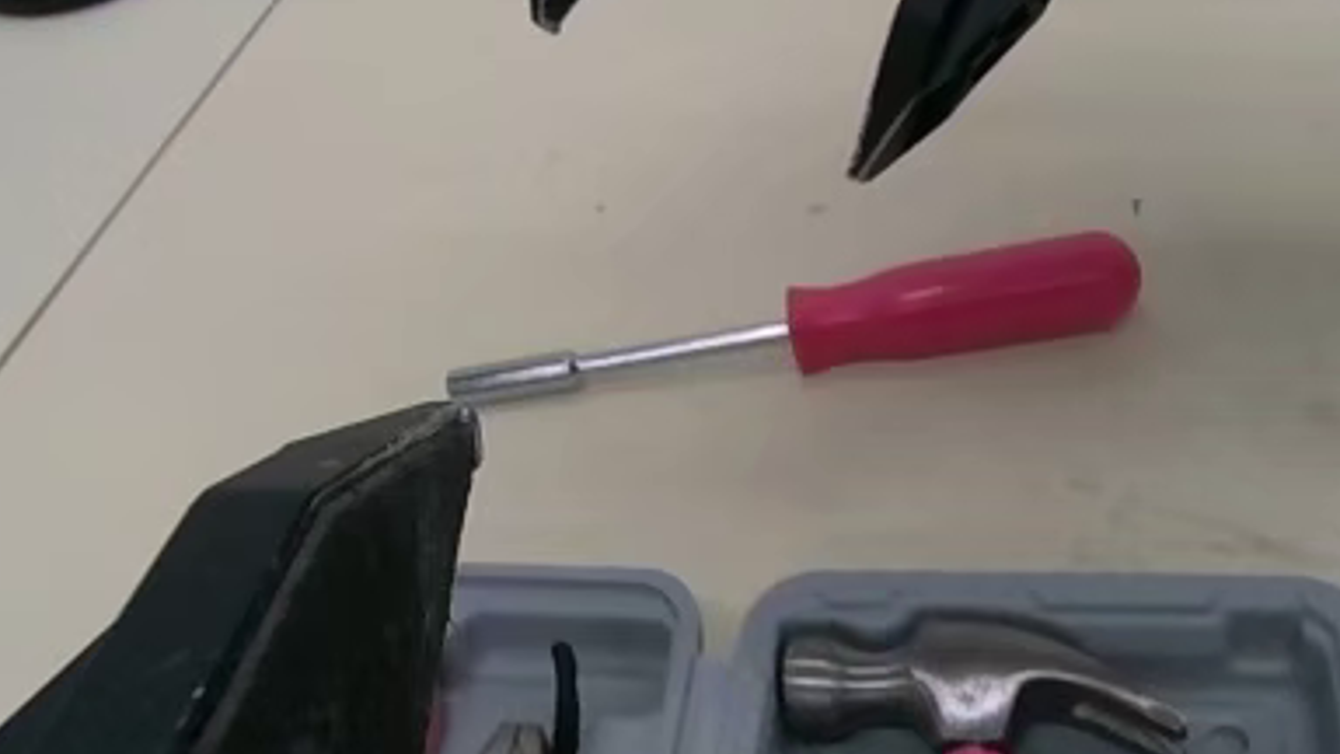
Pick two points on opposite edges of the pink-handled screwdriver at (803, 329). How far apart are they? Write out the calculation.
True size ≈ 17.6 cm
Edges: (447, 389), (1139, 273)
Size in pixels = √((1139 - 447)² + (389 - 273)²) = 702 px
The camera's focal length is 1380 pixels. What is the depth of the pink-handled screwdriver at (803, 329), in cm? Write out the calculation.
Distance = focal length · true size / size in pixels = 1380 · 17.6 / 702 = 34.6 cm
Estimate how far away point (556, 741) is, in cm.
25.5
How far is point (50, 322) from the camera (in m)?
0.40
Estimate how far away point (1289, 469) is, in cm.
30.2
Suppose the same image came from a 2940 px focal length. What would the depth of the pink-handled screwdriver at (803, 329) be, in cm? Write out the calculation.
Distance = focal length · true size / size in pixels = 2940 · 17.6 / 702 = 73.7 cm
